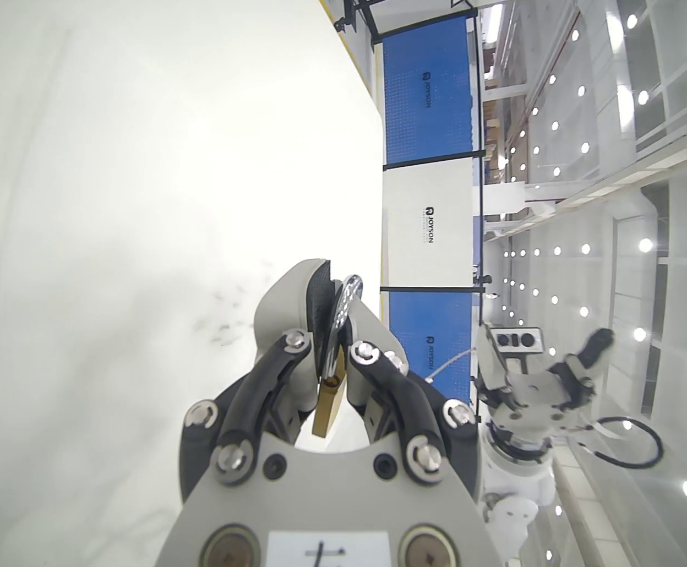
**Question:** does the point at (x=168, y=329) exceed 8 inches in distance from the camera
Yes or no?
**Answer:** No.

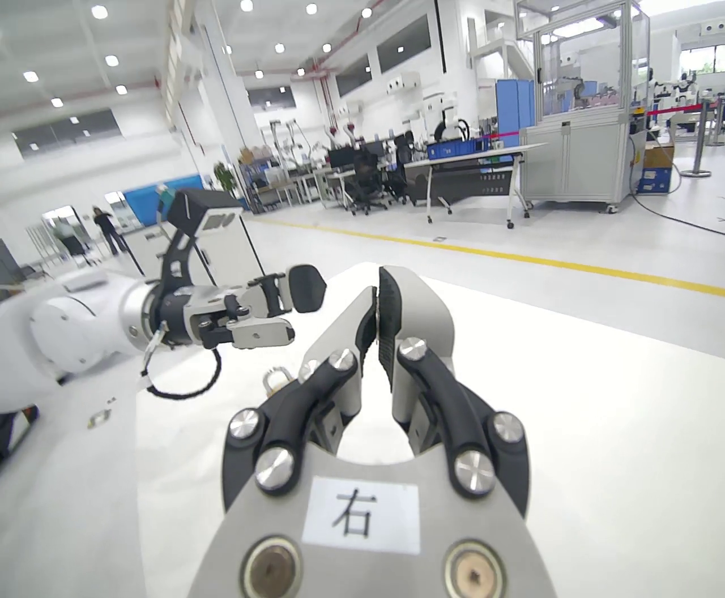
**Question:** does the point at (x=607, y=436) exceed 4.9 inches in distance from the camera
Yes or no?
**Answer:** Yes.

